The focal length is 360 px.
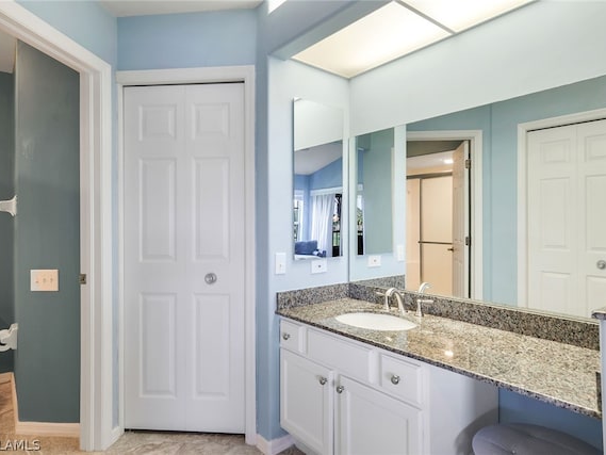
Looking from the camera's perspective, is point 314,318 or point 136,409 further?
point 136,409

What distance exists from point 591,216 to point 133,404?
8.42ft

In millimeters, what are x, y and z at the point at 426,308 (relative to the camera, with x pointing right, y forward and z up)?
(654, 1906, -428)

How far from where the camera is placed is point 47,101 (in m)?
2.22

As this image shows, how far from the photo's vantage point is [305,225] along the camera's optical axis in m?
2.15

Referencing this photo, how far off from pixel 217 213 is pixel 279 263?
495 mm

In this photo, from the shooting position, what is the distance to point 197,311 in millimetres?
2194

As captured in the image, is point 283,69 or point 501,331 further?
point 283,69

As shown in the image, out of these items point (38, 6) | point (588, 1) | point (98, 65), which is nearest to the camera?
point (588, 1)

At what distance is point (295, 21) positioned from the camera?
5.91 feet

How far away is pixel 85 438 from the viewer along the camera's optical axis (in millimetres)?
2056

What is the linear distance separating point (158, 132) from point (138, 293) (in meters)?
0.99

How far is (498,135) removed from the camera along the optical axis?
64.4 inches

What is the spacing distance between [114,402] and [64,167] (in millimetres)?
1438

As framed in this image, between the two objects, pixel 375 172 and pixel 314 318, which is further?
pixel 375 172

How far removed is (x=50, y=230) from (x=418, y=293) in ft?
7.17

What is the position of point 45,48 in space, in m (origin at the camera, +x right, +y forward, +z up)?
(-1.25, 1.76, 0.87)

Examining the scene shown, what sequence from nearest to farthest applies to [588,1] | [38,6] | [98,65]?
1. [588,1]
2. [38,6]
3. [98,65]

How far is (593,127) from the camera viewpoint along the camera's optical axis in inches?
53.6

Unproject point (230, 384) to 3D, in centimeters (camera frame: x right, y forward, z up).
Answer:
(-44, 218, -94)

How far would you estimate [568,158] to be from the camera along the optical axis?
4.63 ft

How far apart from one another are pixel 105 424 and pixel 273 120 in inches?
78.1

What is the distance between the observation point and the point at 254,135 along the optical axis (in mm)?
2119
